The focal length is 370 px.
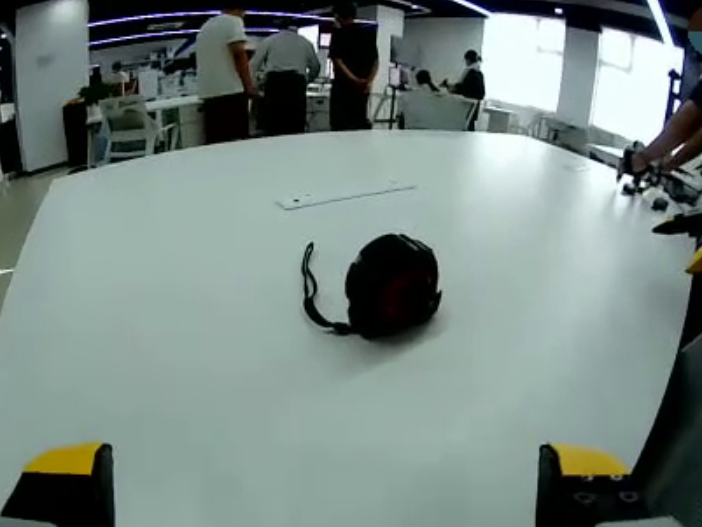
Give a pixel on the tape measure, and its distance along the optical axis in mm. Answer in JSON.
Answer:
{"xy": [393, 284], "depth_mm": 307}

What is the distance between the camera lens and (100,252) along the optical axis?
43.3cm

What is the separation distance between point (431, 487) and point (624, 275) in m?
0.51

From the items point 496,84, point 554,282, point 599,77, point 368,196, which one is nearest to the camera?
point 554,282

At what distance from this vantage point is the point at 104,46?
15.856 feet

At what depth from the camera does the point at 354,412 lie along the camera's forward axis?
0.26m

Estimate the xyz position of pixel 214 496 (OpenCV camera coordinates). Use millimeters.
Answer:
(-85, 145, 186)

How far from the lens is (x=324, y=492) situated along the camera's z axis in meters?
0.20

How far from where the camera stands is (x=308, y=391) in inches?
10.77

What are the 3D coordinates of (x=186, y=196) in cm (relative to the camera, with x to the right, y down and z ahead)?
(-30.4, -12.6, 63.1)

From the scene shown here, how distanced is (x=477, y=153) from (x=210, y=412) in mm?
1212

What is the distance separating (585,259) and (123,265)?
69.3 cm

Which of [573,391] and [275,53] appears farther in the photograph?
[275,53]

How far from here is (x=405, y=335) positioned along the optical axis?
0.34 meters

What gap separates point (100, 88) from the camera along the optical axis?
249.0cm

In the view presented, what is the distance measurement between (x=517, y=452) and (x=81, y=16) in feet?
20.40

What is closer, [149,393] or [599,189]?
[149,393]

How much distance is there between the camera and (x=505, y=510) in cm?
18.7
